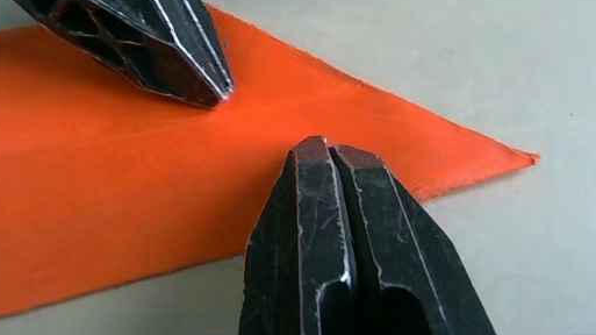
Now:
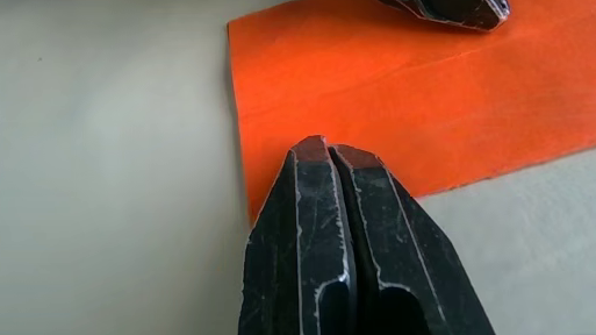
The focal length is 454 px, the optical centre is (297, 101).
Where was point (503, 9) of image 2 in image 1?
[225, 88]
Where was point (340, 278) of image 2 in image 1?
on the gripper
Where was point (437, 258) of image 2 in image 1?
on the gripper
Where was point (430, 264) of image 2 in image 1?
on the gripper
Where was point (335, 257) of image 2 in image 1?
on the gripper
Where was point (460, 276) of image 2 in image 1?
on the gripper
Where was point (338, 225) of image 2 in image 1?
on the gripper
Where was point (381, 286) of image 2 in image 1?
on the gripper
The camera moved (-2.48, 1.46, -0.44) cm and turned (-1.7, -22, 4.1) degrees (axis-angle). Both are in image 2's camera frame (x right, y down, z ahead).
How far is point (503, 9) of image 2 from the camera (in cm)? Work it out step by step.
In image 1: (225, 88)
Lens distortion: small
Corrected for the turn = (225, 88) rotated by (1.7, 22, -4.1) degrees = (400, 73)
Disparity in x = 400 − 503 = -103 px
Pixels from centre = 400 − 297 = 103 px
Depth = (focal length × move right − pixels from centre × move ahead) ÷ disparity = (454 × (-2.48) − 103 × (-0.44)) ÷ (-103) = (-1125.92 − (-45.32)) ÷ (-103) = -1080.6 ÷ (-103) = 10.5 cm
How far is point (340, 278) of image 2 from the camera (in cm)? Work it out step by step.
In image 1: it moves with the camera, so can't triangulate
Estimated depth ≈ 5.8 cm
